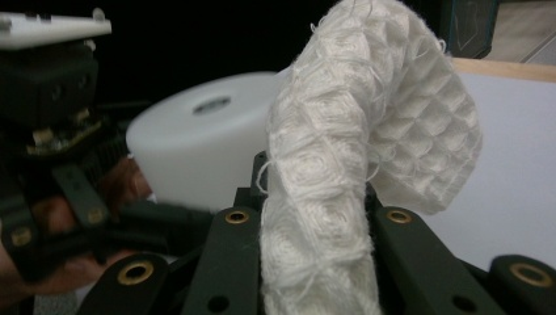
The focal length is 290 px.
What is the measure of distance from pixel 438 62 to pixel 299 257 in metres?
0.09

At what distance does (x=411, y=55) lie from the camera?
0.315ft

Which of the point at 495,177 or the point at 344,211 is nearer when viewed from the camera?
the point at 344,211

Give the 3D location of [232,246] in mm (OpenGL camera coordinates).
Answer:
(-10, -20, -66)

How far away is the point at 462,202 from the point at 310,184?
0.21 meters

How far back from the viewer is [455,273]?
0.06 meters

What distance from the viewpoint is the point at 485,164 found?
247 millimetres

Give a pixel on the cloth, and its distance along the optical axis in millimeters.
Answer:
[354,172], 67 millimeters

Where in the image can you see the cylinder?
[203, 150]

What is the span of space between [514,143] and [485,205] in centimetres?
8.6

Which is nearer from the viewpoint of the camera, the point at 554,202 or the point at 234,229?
the point at 234,229

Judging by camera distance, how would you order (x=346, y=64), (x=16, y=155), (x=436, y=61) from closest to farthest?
1. (x=346, y=64)
2. (x=436, y=61)
3. (x=16, y=155)

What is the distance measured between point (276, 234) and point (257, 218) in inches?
0.50

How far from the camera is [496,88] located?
13.11 inches

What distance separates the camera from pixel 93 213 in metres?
0.12

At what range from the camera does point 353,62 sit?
7.7cm

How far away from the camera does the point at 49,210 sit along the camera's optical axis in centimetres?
12.9

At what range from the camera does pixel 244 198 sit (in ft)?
0.30

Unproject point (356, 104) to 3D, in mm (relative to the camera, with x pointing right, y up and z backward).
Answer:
(20, 13, -72)
